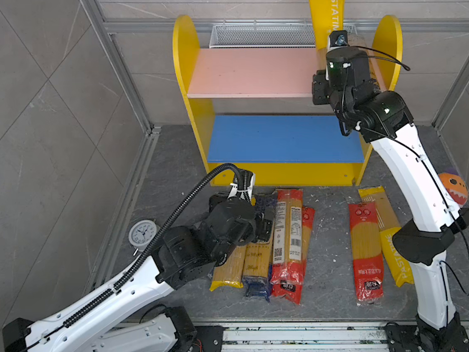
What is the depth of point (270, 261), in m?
0.84
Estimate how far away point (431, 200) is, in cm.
49.4
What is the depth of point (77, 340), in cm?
40.6
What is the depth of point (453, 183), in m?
0.94
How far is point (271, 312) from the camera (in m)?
0.80
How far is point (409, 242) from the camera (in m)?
0.55
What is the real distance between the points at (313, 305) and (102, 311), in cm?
54.9
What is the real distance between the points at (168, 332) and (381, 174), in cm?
79.9
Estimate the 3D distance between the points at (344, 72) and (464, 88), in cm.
82.7
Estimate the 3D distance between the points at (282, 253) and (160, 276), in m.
0.45
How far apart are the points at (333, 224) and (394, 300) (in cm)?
26.0
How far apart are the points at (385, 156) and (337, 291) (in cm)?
49.0
